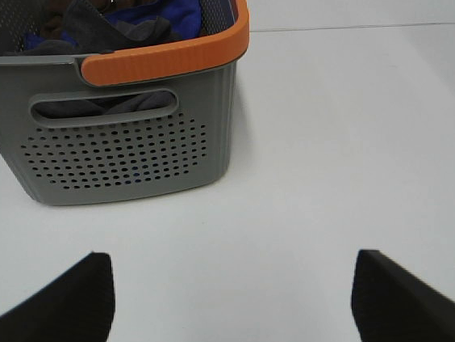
Right or left: which way to slide the gripper toward the towel at (109, 32)?
Left.
If we only count the gripper's forward direction, how far is the towel at (109, 32) from the fingertips?
About 361 millimetres.
